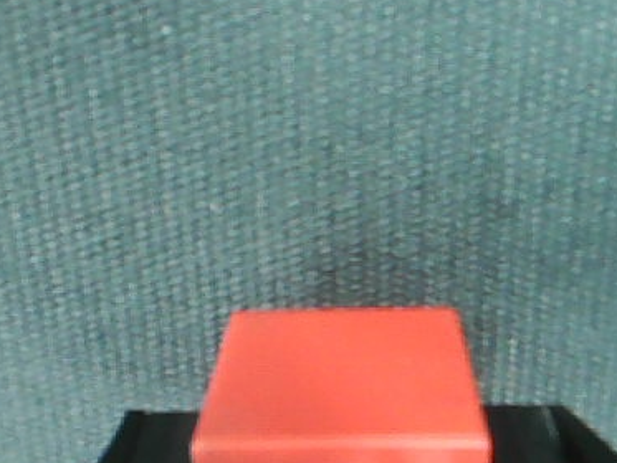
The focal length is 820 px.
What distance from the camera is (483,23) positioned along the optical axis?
118 millimetres

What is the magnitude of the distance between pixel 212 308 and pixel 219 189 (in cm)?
2.1

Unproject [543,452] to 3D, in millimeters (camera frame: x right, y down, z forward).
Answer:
(28, 26, 96)

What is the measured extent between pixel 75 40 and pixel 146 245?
0.033 metres

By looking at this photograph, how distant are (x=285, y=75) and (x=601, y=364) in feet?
0.236

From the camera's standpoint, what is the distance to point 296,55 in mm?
120

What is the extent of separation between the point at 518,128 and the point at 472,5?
0.020 m

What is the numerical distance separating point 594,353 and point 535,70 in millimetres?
50

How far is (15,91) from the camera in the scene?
123mm

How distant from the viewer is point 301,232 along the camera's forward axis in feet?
0.426

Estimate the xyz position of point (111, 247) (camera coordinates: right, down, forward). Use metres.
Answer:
(-0.031, 0.003, 0.131)

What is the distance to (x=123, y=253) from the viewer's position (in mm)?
132

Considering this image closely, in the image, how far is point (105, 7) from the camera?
4.66 inches

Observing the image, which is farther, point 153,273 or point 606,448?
point 153,273

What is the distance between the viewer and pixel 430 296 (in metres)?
0.134

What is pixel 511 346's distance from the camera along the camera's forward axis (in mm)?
137

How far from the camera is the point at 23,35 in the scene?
0.120 metres

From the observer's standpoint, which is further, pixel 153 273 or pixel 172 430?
pixel 153 273

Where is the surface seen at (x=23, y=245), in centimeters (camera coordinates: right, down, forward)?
(-4.5, 0.2, 13.2)

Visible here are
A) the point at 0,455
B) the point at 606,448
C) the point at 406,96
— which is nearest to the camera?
the point at 606,448

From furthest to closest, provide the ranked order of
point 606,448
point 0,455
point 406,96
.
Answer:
point 0,455
point 406,96
point 606,448

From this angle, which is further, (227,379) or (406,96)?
(406,96)

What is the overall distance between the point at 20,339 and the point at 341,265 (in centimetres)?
5.5
